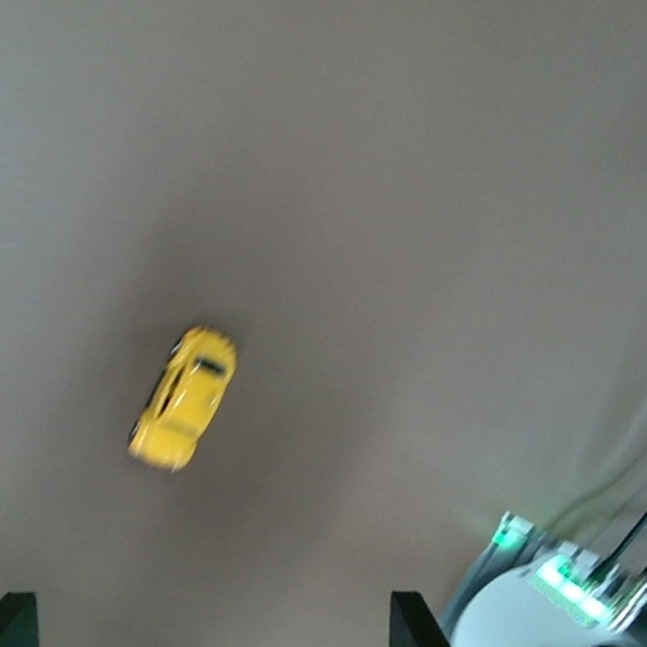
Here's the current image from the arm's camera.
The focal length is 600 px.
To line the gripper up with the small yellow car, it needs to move 0.035 m to the left.
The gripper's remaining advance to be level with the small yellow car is 0.259 m.
